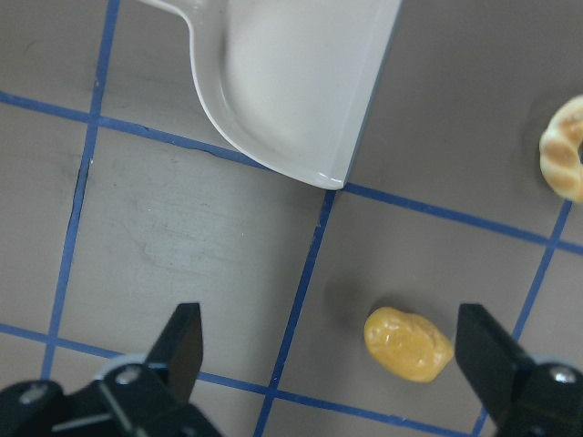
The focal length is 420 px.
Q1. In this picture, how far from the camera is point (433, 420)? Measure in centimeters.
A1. roughly 45.2 centimeters

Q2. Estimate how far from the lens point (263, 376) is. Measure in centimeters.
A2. roughly 44.1 centimeters

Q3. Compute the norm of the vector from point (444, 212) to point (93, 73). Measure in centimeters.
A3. roughly 37.1 centimeters

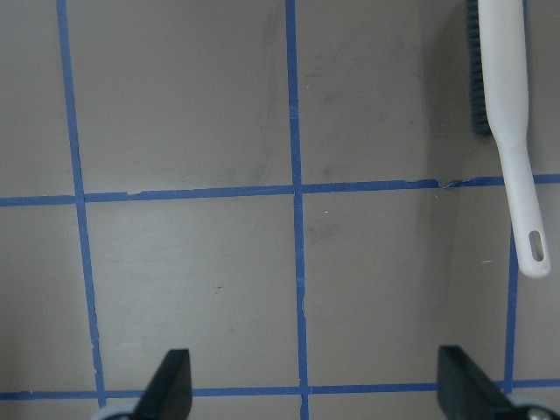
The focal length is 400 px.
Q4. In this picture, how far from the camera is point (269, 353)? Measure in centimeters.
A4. roughly 47.6 centimeters

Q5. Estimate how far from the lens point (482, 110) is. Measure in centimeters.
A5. roughly 42.5 centimeters

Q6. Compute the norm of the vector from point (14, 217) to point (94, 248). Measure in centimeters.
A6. roughly 9.8 centimeters

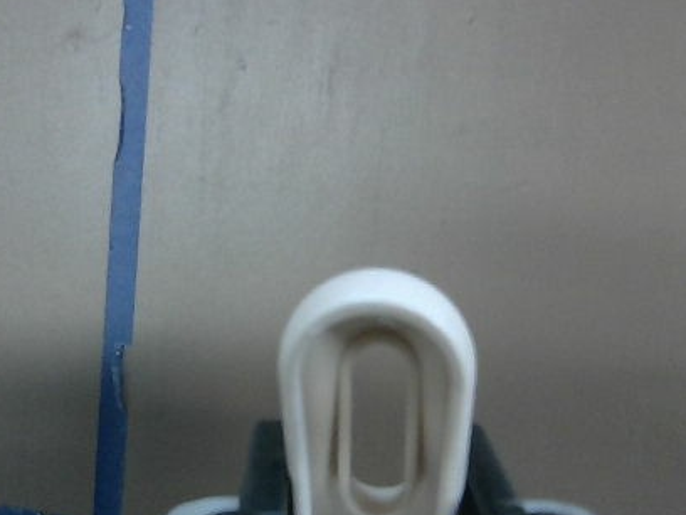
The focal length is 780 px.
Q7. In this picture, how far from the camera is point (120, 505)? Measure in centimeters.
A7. roughly 24.7 centimeters

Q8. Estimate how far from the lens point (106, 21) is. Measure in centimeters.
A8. roughly 25.4 centimeters

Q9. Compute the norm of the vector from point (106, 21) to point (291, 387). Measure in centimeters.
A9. roughly 17.0 centimeters

